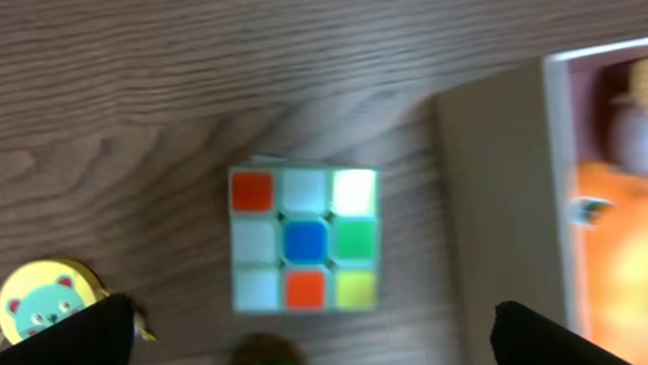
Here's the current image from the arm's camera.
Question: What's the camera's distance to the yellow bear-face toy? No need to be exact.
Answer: approximately 18 cm

